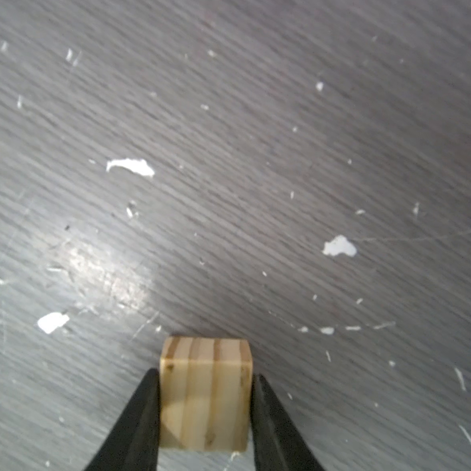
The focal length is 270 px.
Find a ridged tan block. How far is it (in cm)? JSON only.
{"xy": [205, 365], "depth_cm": 8.1}
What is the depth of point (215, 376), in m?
0.081
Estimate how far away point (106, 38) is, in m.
0.082
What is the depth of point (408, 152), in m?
0.084
